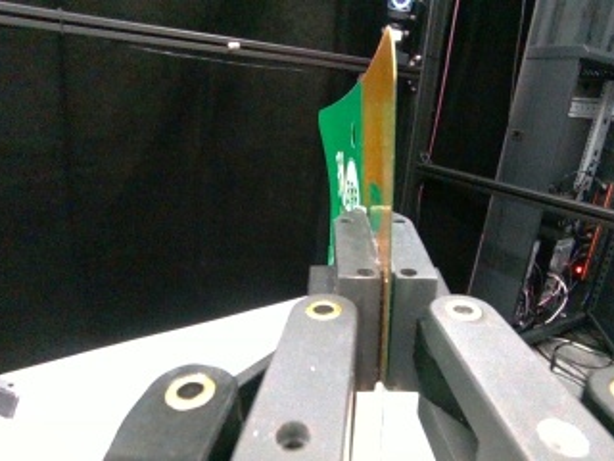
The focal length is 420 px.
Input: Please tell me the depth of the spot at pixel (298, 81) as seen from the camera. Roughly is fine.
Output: 1307 millimeters
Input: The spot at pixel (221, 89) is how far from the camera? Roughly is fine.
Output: 1198 millimeters
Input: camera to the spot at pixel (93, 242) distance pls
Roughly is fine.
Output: 1146 millimeters
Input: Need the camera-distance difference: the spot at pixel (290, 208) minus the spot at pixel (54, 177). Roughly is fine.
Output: 383 millimeters
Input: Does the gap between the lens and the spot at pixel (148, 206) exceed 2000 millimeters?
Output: No
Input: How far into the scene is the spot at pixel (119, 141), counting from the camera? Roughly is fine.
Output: 1106 millimeters
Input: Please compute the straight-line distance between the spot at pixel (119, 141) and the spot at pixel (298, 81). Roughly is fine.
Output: 551 millimeters
